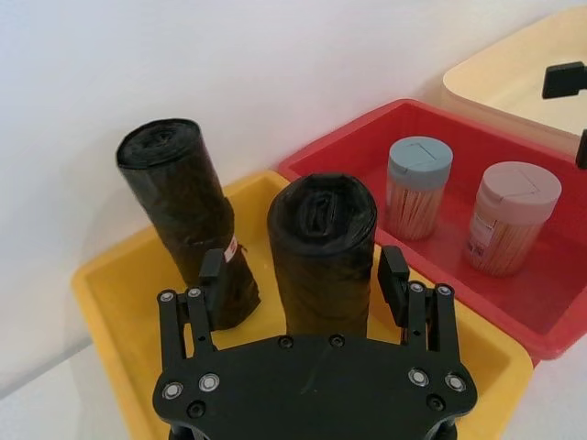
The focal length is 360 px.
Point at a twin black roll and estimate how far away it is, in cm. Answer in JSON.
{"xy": [179, 203], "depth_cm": 18.6}
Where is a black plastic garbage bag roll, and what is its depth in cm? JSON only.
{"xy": [321, 248], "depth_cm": 12.3}
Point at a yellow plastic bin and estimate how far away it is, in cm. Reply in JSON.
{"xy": [101, 275], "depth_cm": 25.3}
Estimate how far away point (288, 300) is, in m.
0.153
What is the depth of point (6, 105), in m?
0.191
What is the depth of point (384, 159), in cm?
40.2
